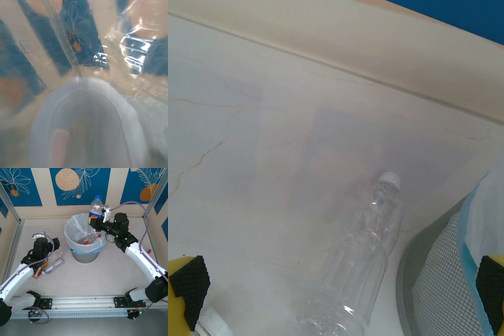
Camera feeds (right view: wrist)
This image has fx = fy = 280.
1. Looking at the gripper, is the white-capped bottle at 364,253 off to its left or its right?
right
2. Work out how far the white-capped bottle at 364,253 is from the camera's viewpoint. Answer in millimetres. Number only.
319
